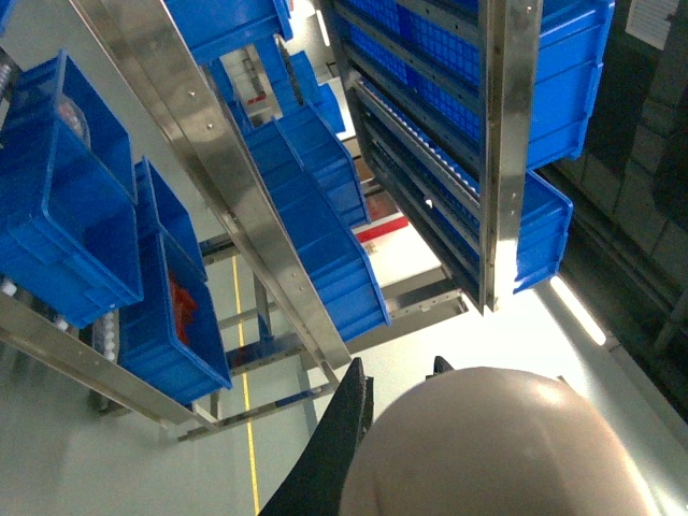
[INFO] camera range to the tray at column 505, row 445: 66 mm
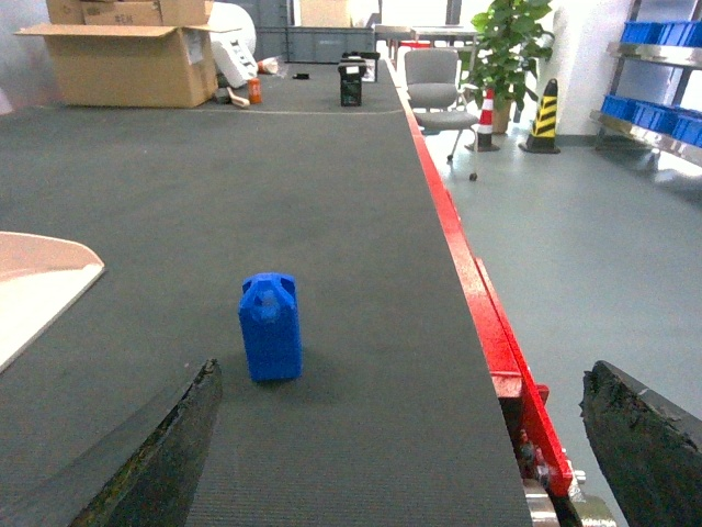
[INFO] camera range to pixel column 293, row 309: 358 mm
